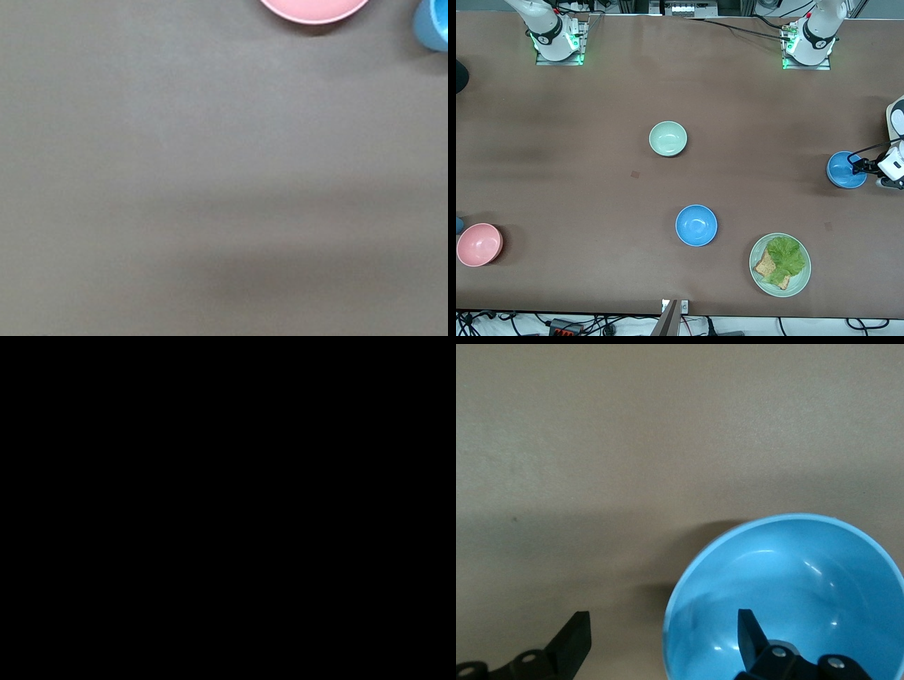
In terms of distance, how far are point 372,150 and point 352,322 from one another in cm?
18.7

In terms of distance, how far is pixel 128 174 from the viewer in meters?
0.573

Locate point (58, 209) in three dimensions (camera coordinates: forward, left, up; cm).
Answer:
(58.3, 17.8, -4.5)

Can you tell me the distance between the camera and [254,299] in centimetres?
57.7

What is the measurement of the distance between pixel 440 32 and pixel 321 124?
15.7cm

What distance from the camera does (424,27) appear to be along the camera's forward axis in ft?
1.550

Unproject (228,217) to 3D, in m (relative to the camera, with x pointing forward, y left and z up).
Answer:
(0.570, -0.005, -0.052)

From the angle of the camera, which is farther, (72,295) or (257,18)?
(72,295)

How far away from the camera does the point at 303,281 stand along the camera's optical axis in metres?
0.571

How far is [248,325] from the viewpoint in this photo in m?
0.581

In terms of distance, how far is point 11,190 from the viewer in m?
0.585

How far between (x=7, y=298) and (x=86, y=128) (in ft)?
0.687

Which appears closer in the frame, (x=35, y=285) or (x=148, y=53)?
(x=148, y=53)

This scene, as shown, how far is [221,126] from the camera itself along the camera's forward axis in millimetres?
560

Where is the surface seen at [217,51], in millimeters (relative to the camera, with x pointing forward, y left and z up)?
(552, 7, 121)

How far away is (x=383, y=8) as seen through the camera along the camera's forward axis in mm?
534

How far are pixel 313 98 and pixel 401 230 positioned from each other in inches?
6.62

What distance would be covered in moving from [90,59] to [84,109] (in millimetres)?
52

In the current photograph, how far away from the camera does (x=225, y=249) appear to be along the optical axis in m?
0.574

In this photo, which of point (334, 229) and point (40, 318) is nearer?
point (334, 229)

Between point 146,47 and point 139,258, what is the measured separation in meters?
0.225
